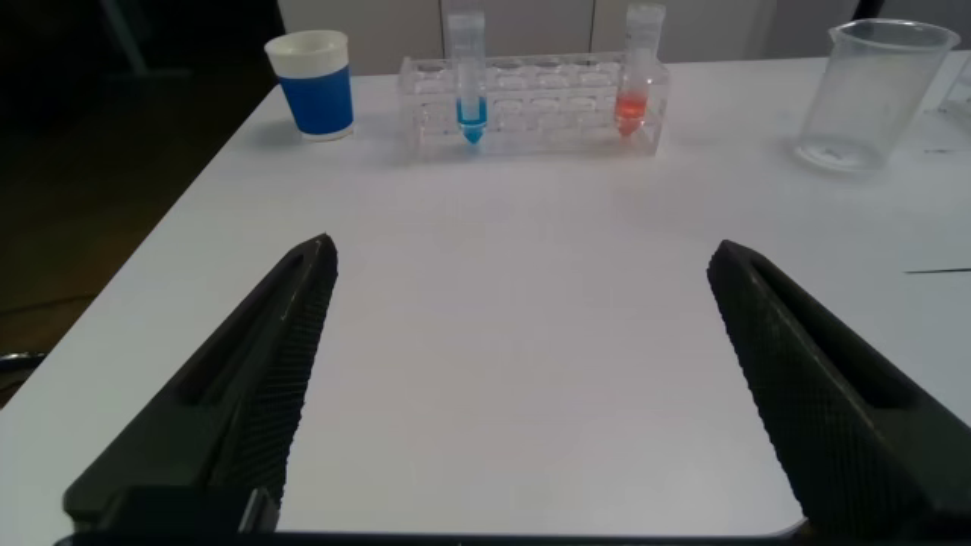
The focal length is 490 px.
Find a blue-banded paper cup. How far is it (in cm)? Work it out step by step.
Pixel: (308, 53)
Edges: (304, 32), (313, 140)
Size in pixels = sqrt((313 - 304)^2 + (140 - 32)^2) = 108 px
True size: about 10.5 cm
Depth = focal length * true size / size in pixels = 490 * 10.5 / 108 = 47.6 cm
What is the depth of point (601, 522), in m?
0.21
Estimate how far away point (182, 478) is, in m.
0.06
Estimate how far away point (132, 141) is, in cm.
226.2
